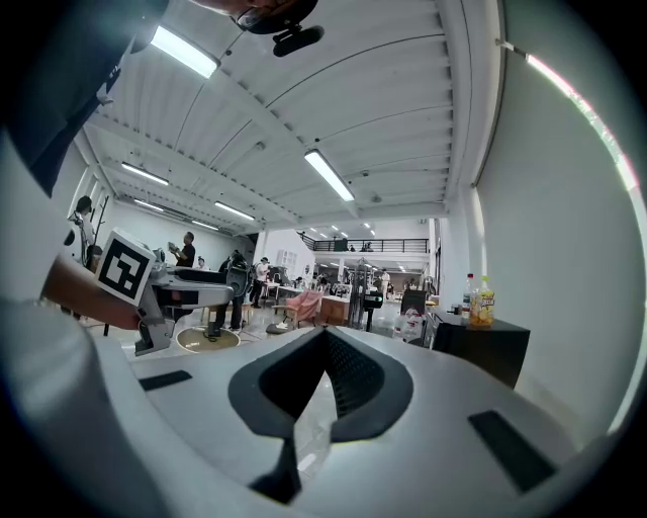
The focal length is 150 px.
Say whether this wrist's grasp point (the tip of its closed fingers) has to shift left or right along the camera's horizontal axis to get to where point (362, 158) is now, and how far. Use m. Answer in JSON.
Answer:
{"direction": "right", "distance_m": 0.528}

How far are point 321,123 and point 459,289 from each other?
2880mm

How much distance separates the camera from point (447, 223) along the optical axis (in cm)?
271.7

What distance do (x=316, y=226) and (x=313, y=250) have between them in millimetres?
973

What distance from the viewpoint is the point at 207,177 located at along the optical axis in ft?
8.66

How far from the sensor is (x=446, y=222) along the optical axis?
9.180 feet

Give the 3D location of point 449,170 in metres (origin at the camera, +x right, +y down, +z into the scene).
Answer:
(1.830, -1.230, 1.754)

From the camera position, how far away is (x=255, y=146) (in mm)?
1898

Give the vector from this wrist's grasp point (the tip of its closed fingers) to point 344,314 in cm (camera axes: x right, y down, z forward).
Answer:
(38.4, 124.4, 300.2)

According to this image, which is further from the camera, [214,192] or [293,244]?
[293,244]

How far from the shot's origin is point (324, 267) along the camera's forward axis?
4.84 meters

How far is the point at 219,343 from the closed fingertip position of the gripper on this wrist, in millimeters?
1675

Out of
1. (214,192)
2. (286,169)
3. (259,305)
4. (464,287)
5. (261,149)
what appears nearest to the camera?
(464,287)

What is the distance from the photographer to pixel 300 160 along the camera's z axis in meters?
2.18

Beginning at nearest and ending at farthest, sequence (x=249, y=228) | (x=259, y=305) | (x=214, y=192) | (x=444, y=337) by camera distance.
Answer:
(x=444, y=337), (x=214, y=192), (x=259, y=305), (x=249, y=228)

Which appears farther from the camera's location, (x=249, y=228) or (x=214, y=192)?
(x=249, y=228)

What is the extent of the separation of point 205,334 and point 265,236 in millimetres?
3835

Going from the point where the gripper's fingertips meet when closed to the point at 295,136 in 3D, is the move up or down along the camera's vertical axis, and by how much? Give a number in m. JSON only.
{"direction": "up", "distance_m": 1.583}

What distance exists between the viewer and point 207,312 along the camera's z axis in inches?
99.21

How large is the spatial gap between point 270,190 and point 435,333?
11.725 feet

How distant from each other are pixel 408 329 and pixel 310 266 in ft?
10.88

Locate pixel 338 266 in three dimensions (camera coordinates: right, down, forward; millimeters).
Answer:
(368, 425, 4781)

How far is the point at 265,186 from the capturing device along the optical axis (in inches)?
118.21

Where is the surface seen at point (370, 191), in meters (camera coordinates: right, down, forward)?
(0.858, -1.196, 2.811)

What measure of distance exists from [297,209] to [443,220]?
3711mm

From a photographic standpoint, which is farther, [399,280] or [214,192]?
[399,280]

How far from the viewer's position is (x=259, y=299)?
455.8 centimetres
